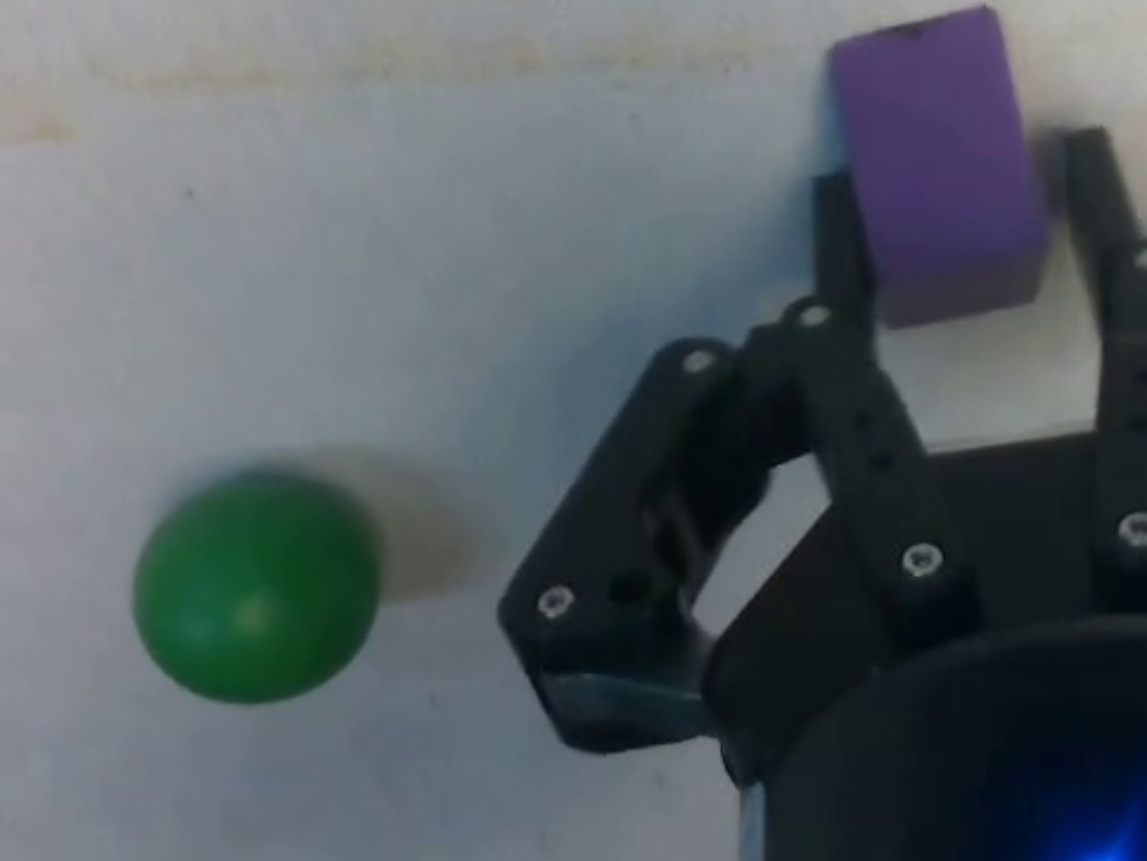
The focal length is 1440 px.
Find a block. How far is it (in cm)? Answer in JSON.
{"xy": [927, 124], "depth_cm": 22.9}
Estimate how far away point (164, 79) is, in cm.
23.7
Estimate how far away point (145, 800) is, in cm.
34.1
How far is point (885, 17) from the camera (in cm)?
23.4
